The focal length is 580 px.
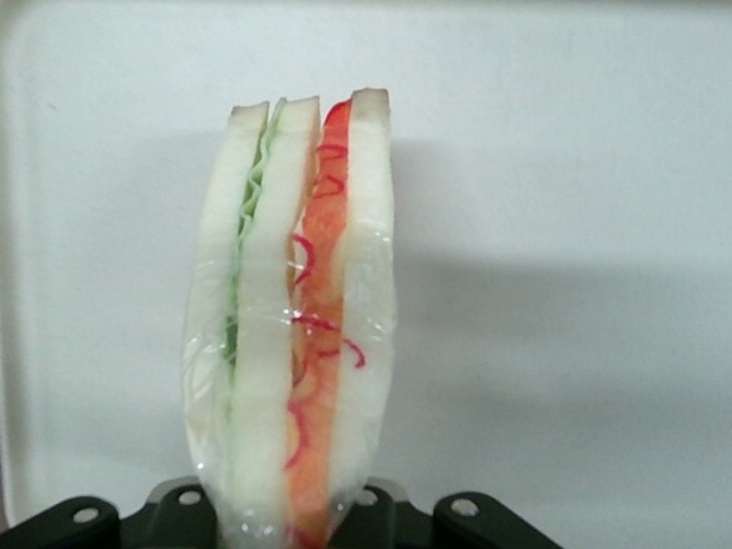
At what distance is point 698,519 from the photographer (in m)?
0.265

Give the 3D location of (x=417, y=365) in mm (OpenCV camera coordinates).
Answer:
(22, 39, 251)

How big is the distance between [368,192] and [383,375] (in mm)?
51

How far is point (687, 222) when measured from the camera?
9.38 inches

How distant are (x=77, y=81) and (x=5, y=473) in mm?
183

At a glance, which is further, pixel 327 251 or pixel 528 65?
pixel 528 65

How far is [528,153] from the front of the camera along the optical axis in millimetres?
234

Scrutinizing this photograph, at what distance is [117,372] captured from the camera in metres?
0.256

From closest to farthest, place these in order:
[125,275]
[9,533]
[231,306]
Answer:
[9,533], [231,306], [125,275]

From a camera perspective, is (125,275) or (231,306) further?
(125,275)

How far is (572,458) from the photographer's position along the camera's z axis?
25.9 centimetres

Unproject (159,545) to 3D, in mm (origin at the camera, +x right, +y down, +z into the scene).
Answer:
(-36, 47, 99)

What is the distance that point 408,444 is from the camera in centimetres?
25.9

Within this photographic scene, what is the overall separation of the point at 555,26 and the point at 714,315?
0.133 m

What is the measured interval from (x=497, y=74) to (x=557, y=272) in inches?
3.26

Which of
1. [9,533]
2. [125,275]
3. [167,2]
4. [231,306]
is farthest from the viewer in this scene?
[125,275]

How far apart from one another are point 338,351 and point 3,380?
20.3cm

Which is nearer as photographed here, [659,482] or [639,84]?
[639,84]

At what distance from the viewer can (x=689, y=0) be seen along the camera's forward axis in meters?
0.222

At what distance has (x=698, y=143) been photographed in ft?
0.763

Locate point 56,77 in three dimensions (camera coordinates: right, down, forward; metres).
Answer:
(-0.128, -0.081, 0.230)

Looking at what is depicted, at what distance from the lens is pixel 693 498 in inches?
10.34

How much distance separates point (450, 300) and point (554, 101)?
8.8cm
